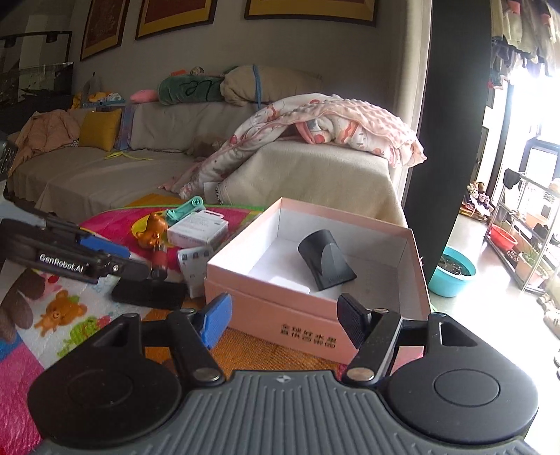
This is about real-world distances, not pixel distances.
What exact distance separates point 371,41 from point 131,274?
4.297ft

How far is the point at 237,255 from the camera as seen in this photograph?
269 millimetres

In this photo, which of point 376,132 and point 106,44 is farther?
point 106,44

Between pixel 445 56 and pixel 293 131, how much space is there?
0.66 m

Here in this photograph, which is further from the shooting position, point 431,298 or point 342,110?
point 431,298

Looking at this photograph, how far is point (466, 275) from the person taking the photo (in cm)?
116.8

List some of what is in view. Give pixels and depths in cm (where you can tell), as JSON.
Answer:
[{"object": "black nozzle", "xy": [326, 259], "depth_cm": 31.1}, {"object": "open pink box", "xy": [315, 318], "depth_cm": 19.6}, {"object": "metal shelf rack", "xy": [525, 228]}, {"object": "blue basin", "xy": [450, 277], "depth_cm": 107.9}, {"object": "white charger", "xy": [291, 282]}]

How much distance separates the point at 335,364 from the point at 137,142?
151.0cm

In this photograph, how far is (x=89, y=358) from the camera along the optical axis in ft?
0.17

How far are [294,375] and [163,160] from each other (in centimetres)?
109.5

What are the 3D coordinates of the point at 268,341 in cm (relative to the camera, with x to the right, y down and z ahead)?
(-1.4, 9.8, 22.7)

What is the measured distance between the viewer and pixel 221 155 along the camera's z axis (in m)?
0.54

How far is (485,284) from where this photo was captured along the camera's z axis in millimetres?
1315

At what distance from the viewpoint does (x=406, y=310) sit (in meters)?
0.25

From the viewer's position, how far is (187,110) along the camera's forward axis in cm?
111.7

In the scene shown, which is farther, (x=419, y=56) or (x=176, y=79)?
(x=176, y=79)

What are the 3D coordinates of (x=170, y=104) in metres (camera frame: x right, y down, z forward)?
(-0.576, -0.672, 1.128)

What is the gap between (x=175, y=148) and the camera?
47.17 inches
